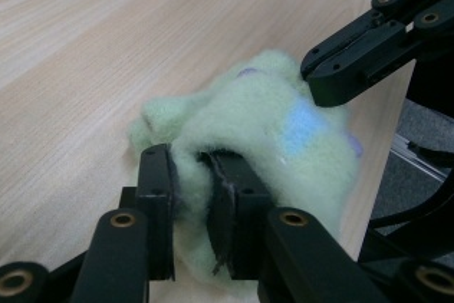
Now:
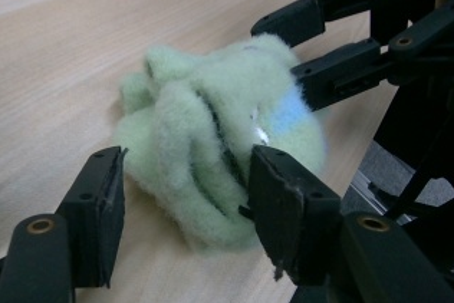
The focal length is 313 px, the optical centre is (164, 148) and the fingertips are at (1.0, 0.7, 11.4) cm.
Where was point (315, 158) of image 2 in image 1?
[341, 170]
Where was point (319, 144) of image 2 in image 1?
[344, 152]
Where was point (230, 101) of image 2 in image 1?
[234, 135]
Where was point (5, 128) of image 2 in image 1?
[26, 202]
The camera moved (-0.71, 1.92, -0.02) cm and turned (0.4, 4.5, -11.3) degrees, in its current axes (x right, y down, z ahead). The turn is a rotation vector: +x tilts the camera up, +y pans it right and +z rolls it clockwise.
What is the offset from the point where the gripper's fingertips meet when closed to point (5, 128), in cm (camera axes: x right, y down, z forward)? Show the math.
Same point in image 1: (26, 202)
Lens distortion: small
With the camera's turn undone = (26, 202) rotated by (-0.4, -4.5, 11.3) degrees = (-13, 175)
Disparity in y = 175 - 128 = 47 px
Pixels from centre = 175 - 148 = 27 px
Depth = (focal length · move down - pixels from centre · move ahead) / disparity = (313 · 1.92 - 27 · (-0.02)) / 47 = (600.96 - (-0.54)) / 47 = 601.5 / 47 = 12.8 cm
Right of the camera = (x - centre x) · depth / focal length = (5 - 164) · 12.8 / 313 = -6.5 cm
Down from the camera = (y - centre y) · depth / focal length = (128 - 148) · 12.8 / 313 = -0.8 cm
Offset = (right, down, depth) - fingertips = (-6.5, -0.8, 12.8) - (1.0, 0.7, 11.4) = (-7.5, -1.5, 1.4) cm
Is that point where the fingertips would close? no
